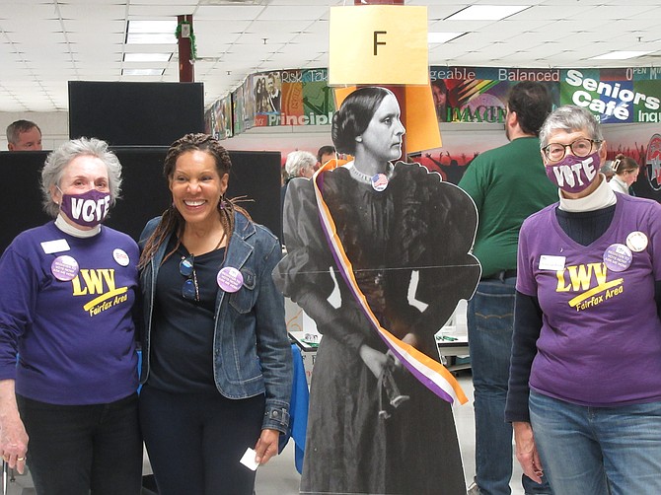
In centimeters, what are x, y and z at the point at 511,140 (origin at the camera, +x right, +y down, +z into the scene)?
(69, -41, 320)

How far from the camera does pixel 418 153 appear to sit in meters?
2.58

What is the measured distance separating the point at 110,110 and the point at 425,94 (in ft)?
5.52

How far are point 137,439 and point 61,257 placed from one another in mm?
551

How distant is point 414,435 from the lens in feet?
8.19

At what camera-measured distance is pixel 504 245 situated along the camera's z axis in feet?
10.3

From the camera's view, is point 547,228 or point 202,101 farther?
point 202,101

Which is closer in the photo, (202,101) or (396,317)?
(396,317)

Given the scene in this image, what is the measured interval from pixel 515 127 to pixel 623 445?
1490 millimetres

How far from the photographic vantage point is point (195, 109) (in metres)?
3.71

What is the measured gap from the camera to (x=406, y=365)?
8.13 ft

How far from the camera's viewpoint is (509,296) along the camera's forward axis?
312 centimetres

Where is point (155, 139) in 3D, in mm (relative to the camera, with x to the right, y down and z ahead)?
(-768, -474, 3668)

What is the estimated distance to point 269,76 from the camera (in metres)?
10.9

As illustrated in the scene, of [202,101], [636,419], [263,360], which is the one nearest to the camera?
[636,419]

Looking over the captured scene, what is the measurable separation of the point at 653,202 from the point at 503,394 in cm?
128

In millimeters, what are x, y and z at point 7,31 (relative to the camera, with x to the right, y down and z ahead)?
(-3667, -2458, 9492)

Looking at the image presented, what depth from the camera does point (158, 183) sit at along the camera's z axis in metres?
3.45

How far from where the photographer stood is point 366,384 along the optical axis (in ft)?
8.19

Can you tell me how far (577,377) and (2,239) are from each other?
2450 mm

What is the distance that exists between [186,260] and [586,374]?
1.08 meters

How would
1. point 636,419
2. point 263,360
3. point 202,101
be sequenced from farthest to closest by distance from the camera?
point 202,101 → point 263,360 → point 636,419

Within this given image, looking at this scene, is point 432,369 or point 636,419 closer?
point 636,419
